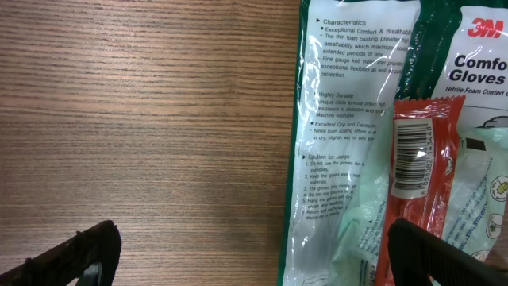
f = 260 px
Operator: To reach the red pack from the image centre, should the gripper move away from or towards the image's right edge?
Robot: towards
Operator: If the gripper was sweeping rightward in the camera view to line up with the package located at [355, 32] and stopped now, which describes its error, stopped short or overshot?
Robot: stopped short
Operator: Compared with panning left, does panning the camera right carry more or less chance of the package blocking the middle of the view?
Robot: more
